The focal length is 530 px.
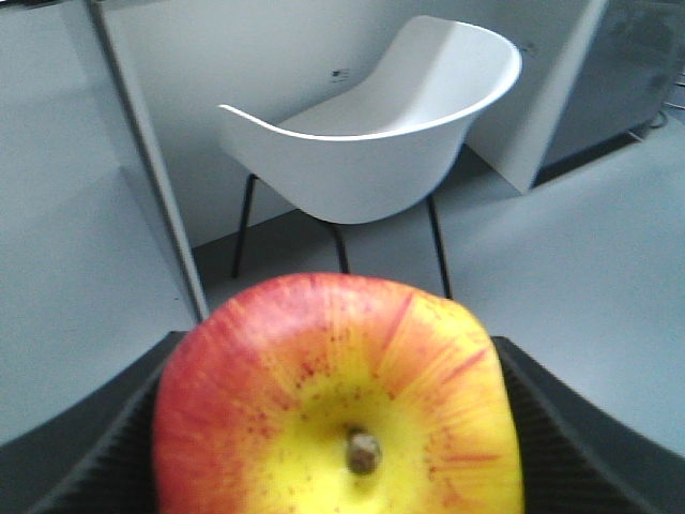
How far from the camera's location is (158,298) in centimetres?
148.5

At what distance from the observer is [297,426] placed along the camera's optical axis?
0.092 m

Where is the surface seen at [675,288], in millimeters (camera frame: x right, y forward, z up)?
(1005, 1599, -145)

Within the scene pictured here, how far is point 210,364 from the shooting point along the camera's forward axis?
0.094m

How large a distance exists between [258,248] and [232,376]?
1555 mm

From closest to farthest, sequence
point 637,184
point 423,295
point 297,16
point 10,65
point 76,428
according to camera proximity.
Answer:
point 76,428 → point 423,295 → point 297,16 → point 637,184 → point 10,65

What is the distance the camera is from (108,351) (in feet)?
4.520

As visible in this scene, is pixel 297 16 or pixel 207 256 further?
pixel 207 256

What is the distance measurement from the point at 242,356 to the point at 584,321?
1.607 metres

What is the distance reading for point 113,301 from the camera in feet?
4.837

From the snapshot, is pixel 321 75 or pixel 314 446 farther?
pixel 321 75

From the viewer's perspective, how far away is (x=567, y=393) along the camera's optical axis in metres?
0.096

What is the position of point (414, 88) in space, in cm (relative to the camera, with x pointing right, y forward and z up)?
(17.6, 127.2, 36.6)

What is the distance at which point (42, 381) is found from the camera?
4.332ft

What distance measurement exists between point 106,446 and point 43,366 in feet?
4.872

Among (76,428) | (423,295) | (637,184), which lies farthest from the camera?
(637,184)

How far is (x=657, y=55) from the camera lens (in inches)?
66.33

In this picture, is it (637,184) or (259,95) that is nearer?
(259,95)

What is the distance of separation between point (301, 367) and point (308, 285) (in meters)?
0.017

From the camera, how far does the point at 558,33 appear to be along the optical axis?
147.4cm

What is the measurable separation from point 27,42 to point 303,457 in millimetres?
2743

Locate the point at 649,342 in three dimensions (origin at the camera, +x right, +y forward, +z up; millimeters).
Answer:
(855, 1479, -283)

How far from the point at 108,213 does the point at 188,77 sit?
2.180 feet
